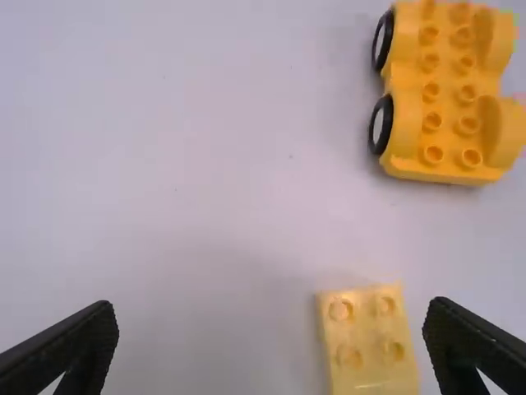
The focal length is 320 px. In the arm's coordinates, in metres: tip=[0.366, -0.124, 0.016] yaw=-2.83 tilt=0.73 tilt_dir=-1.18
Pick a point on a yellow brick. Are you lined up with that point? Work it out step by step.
Yellow brick: at (368, 337)
Spot straight below the gripper: (280, 307)
Offset right in the picture ≈ 0.034 m
Offset up in the picture ≈ -0.010 m
Picture right, in the arm's axes = (cos(yaw), sin(yaw)) = (cos(-2.83), sin(-2.83)) = (-0.952, -0.307)
Picture up, in the arm's axes = (-sin(yaw), cos(yaw)) = (0.307, -0.952)
Move = offset right · picture right + offset up · picture up = 0.034 · (-0.952, -0.307) + (-0.010) · (0.307, -0.952) = (-0.035, -0.001) m
New position = tip + move = (0.366, -0.124) + (-0.035, -0.001) = (0.331, -0.125) m
Length of the move = √((-0.035)² + (-0.001)²) = 0.035 m
Lined up (within 0.02 m)? 0.035 ≥ 0.02, so no
